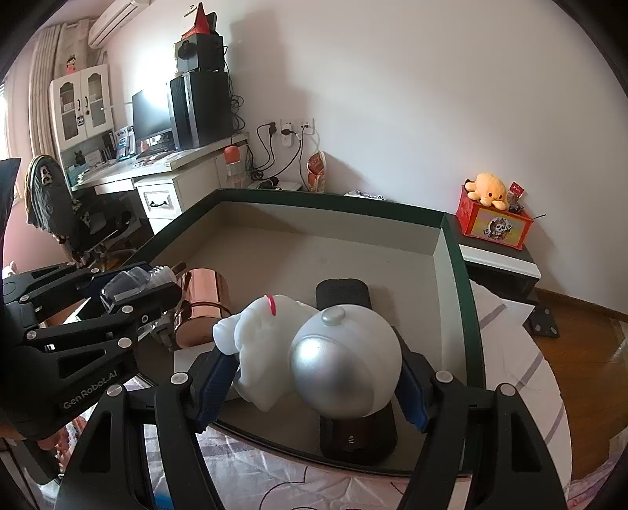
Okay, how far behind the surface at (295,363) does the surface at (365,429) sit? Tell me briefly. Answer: The surface at (365,429) is 2.7 cm farther back.
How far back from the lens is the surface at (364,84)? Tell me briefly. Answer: 79.3 cm.
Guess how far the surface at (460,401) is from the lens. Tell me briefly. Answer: Estimated at 5.6 cm.
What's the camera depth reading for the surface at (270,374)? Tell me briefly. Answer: Looks like 9.1 cm.
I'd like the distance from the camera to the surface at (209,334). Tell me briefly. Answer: Depth: 15.0 cm.
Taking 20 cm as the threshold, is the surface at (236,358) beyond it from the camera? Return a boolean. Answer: false
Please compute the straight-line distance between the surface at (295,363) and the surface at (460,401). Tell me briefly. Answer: Roughly 5.9 cm in a straight line.
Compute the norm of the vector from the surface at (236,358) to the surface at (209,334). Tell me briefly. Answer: Estimated: 6.9 cm.
